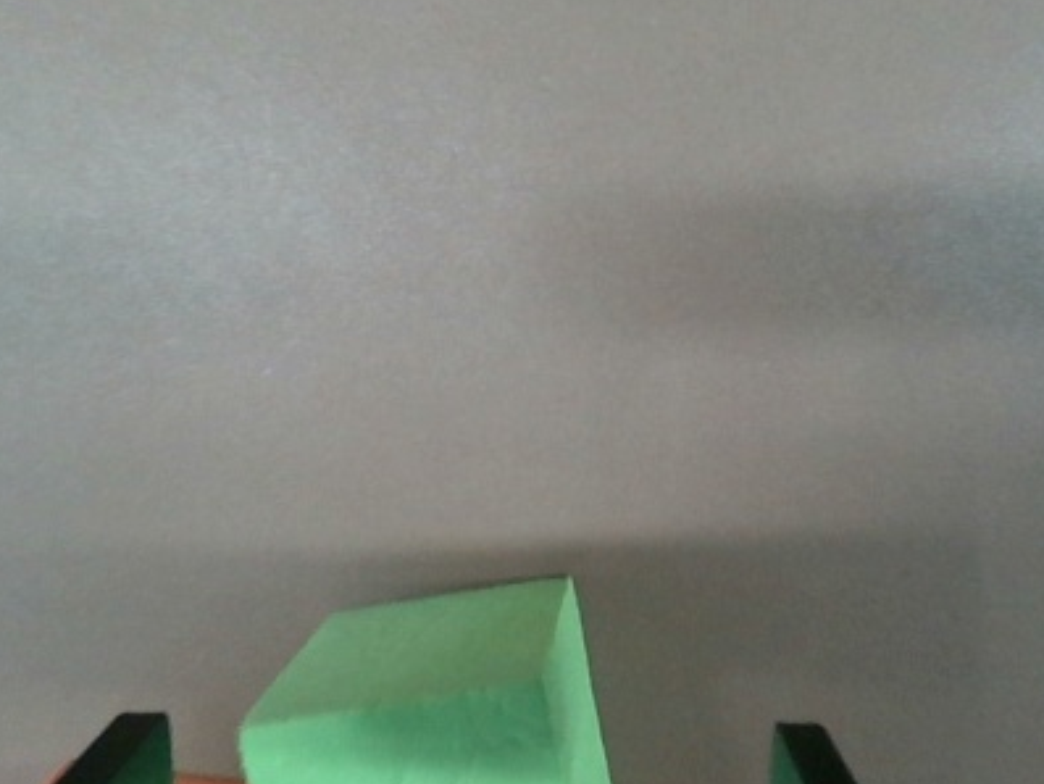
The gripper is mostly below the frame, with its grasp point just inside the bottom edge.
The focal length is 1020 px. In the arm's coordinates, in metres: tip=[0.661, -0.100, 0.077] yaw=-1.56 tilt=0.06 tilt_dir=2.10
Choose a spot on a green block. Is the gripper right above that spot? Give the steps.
Green block: at (427, 772)
Going straight down, the gripper lands at: (486, 716)
Gap right in the picture ≈ -0.011 m
Gap up in the picture ≈ -0.011 m
Picture right, in the arm's axes = (cos(yaw), sin(yaw)) = (cos(-1.56), sin(-1.56)) = (0.011, -1.000)
Picture up, in the arm's axes = (-sin(yaw), cos(yaw)) = (1.000, 0.011)
Move = gap right · picture right + gap up · picture up = -0.011 · (0.011, -1.000) + (-0.011) · (1.000, 0.011) = (-0.011, 0.011) m
Goal = tip + move = (0.661, -0.100) + (-0.011, 0.011) = (0.650, -0.089) m
Distance to move = √((-0.011)² + 0.011²) = 0.016 m
Lined up (within 0.02 m)? 0.016 < 0.02, so yes
